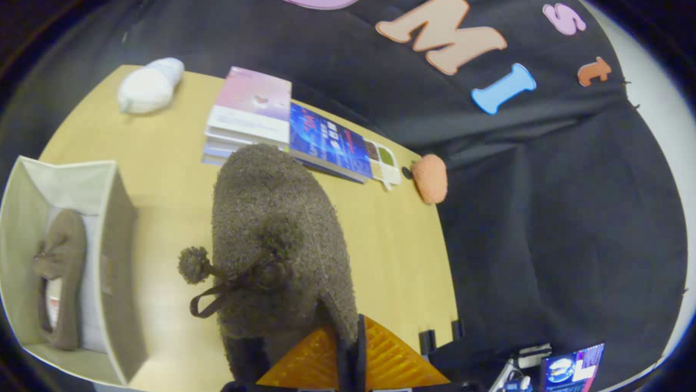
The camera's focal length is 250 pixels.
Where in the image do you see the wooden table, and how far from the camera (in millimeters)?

(167, 197), 339 millimetres

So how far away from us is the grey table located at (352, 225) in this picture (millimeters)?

I can't tell, because I don't see any grey table.

